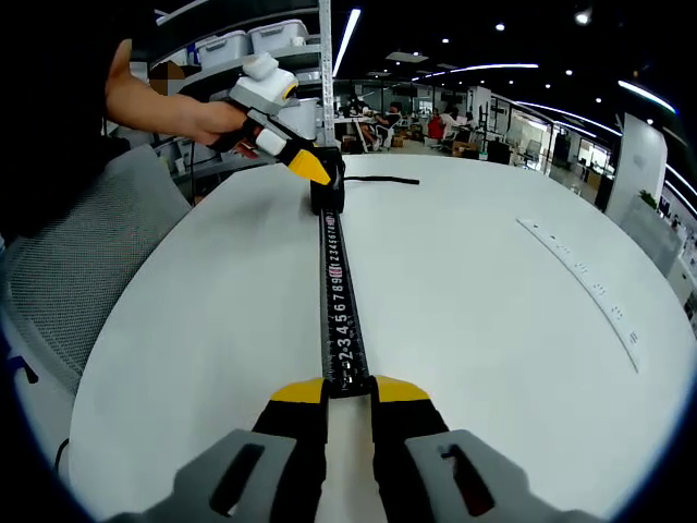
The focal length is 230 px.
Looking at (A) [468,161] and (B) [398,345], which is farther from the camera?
(A) [468,161]

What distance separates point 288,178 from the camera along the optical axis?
1.493 ft

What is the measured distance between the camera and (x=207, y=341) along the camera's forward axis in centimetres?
14.6

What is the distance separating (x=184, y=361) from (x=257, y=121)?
25.0cm

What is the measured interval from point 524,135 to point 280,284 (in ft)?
20.917

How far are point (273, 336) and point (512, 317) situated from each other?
0.187 metres

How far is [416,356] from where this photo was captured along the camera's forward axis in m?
0.137

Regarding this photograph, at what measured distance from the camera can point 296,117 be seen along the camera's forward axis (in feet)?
3.345

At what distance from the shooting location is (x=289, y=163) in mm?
228

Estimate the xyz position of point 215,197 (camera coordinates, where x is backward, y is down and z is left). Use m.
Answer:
(-0.412, -0.153, 0.293)

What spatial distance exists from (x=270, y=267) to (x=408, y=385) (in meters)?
0.170

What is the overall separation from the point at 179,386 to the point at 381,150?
457.1 cm

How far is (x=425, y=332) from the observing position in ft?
0.498

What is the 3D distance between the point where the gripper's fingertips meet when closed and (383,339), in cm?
3.3

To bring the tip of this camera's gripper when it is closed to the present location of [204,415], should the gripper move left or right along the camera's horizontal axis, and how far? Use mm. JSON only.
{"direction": "left", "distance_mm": 97}

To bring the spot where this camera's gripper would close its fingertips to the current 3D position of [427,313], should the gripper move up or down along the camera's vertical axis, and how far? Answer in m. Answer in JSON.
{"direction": "up", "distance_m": 0.029}

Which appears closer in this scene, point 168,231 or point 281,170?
point 168,231

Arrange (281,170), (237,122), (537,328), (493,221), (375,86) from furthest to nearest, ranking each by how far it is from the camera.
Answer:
(375,86) > (281,170) > (493,221) > (237,122) > (537,328)

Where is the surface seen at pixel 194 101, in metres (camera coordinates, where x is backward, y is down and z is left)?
(-0.182, -0.215, 0.203)

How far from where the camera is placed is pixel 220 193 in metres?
0.428

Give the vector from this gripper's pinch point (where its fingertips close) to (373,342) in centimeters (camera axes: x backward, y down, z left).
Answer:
(-2.2, -1.3, -1.0)

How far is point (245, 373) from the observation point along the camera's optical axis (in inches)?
5.06

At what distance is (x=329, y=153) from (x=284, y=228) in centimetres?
11.2

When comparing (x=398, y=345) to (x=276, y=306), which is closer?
(x=398, y=345)

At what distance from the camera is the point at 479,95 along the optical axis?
3964mm

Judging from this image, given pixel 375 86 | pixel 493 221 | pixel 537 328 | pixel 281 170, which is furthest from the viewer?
pixel 375 86

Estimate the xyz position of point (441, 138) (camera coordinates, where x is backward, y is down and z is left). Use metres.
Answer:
(-4.149, -2.827, -1.929)
